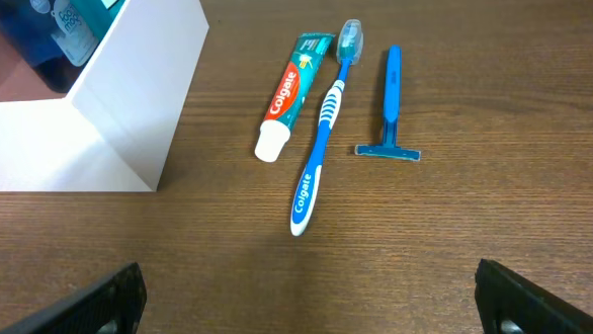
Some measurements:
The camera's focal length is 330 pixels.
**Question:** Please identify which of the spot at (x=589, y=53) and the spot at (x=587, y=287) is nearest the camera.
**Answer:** The spot at (x=587, y=287).

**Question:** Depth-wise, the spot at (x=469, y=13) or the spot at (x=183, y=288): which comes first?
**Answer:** The spot at (x=183, y=288).

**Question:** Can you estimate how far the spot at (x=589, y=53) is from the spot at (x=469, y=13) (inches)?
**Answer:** 4.0 inches.

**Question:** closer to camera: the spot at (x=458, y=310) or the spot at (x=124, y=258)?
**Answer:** The spot at (x=458, y=310).

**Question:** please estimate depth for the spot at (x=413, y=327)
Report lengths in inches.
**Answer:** 6.7 inches.

